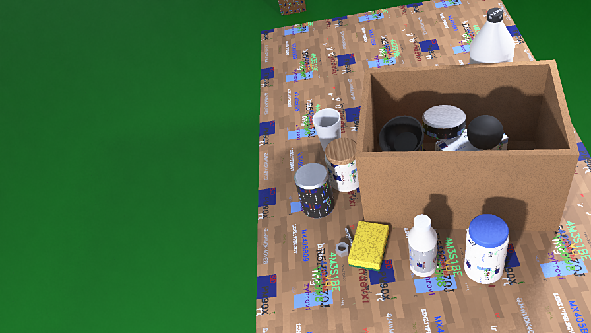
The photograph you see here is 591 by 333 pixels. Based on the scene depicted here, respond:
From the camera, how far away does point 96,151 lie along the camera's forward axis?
273.4 centimetres

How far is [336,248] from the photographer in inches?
44.07

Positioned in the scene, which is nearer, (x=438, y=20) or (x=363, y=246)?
(x=363, y=246)

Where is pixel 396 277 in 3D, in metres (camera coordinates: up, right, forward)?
(-0.218, 0.199, 1.064)

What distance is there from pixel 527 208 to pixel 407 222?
0.23 metres

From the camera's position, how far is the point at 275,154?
1.36 m

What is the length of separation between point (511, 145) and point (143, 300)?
1.48 metres

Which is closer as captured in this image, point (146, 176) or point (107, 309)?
point (107, 309)

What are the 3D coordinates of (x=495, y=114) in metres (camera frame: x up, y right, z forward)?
(0.114, 0.442, 1.190)

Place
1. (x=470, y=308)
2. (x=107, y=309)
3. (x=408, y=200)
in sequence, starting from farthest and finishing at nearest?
(x=107, y=309) > (x=408, y=200) > (x=470, y=308)

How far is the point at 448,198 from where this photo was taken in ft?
3.43

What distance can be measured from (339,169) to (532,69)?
44.2 centimetres

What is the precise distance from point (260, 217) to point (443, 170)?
0.44 metres

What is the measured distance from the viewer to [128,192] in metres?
2.49

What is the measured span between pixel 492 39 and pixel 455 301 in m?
0.52

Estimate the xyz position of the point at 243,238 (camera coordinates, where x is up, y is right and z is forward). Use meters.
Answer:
(-0.293, -0.210, 2.189)

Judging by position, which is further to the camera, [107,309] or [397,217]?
[107,309]

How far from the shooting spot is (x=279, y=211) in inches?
48.43

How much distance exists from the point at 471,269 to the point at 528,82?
1.344ft

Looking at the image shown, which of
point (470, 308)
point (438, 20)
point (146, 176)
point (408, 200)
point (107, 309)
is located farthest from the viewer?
point (146, 176)

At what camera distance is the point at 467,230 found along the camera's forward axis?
97.0 centimetres

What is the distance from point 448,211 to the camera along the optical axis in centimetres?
107.6

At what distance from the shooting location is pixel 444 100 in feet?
3.88
